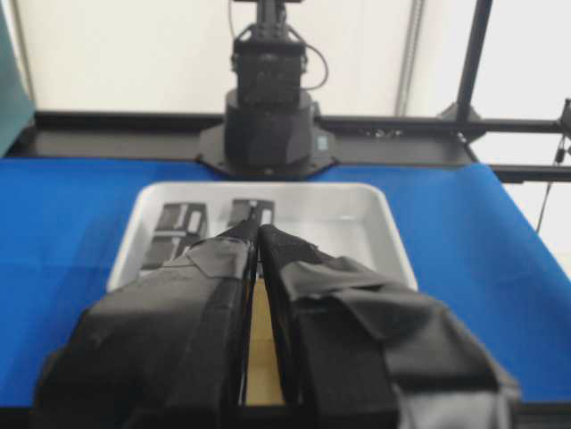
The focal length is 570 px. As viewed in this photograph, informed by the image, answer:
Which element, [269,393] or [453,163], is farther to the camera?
[453,163]

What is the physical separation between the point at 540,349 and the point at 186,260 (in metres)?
0.501

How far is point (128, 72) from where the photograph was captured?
1280 mm

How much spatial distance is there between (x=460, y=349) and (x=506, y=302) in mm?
551

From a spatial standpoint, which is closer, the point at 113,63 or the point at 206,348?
the point at 206,348

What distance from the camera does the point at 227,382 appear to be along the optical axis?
61 millimetres

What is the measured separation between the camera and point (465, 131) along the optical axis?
3.078 feet

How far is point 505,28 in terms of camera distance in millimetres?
1216

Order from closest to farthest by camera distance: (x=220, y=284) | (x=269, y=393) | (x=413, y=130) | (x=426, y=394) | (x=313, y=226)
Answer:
1. (x=426, y=394)
2. (x=220, y=284)
3. (x=269, y=393)
4. (x=313, y=226)
5. (x=413, y=130)

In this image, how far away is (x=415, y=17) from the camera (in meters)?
1.191

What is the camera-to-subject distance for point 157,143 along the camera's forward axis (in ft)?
2.858

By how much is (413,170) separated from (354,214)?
0.168 m

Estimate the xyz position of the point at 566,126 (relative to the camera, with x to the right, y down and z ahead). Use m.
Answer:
(0.490, -0.142, 0.948)

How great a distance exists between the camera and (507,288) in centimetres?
58.1

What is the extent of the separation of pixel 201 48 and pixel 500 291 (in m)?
0.890

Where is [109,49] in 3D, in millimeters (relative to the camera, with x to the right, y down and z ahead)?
(-364, -353, 1243)

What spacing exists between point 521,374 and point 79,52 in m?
1.105

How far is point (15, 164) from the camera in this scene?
798mm

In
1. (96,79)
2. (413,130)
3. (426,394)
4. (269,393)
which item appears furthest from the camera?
(96,79)

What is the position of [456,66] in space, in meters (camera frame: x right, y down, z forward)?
(0.397, -0.316, 1.243)

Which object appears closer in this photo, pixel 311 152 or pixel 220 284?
pixel 220 284

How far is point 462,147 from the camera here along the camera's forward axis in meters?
0.889

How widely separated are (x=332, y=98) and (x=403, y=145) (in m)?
0.464
